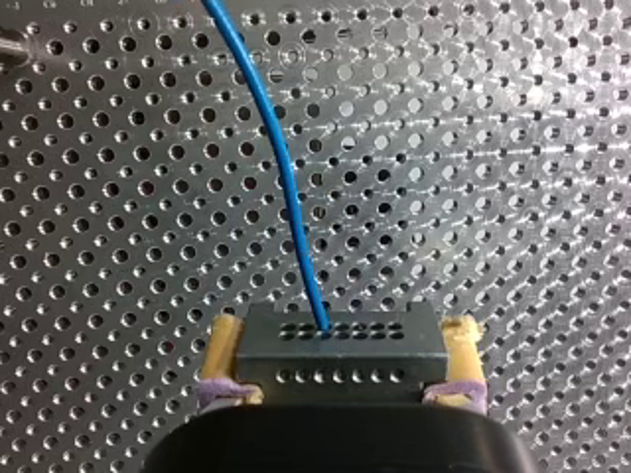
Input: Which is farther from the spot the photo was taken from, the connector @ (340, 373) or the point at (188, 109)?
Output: point at (188, 109)
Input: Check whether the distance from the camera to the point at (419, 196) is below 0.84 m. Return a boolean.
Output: True
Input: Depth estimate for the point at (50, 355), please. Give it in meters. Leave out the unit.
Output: 0.370
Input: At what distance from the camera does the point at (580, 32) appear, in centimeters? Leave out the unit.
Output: 33.2
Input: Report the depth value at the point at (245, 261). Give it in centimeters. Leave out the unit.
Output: 35.8
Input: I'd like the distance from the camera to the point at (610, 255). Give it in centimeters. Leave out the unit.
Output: 35.9
